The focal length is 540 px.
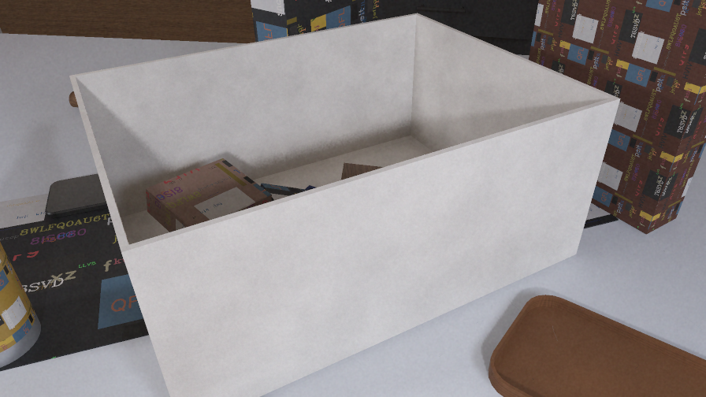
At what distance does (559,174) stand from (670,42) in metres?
0.165

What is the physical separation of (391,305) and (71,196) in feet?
1.384

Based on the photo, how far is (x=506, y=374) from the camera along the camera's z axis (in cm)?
42.6

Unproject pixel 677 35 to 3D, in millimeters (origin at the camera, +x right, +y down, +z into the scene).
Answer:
(289, -145, 480)

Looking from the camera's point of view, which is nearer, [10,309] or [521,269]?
[10,309]

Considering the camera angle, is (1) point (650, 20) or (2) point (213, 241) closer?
(2) point (213, 241)

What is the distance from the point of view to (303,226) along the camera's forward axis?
350 mm

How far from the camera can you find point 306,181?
0.662m

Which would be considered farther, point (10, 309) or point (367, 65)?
point (367, 65)

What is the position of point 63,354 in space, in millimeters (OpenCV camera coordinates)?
(-243, 131, 451)

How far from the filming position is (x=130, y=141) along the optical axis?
56.9 cm

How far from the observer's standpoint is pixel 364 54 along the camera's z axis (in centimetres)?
65.6

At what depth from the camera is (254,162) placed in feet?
2.151

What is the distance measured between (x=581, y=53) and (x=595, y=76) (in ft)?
0.097

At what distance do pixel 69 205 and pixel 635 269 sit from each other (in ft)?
2.008

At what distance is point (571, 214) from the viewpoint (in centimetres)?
50.4

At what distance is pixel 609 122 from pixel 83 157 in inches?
25.30

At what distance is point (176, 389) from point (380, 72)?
0.453 meters

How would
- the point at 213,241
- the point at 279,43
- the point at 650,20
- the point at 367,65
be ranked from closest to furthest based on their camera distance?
the point at 213,241, the point at 650,20, the point at 279,43, the point at 367,65

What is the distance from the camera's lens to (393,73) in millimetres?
691

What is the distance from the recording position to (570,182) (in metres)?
0.476

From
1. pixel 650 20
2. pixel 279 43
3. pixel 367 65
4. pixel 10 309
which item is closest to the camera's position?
pixel 10 309

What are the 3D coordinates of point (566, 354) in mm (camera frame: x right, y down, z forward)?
(176, 128, 441)
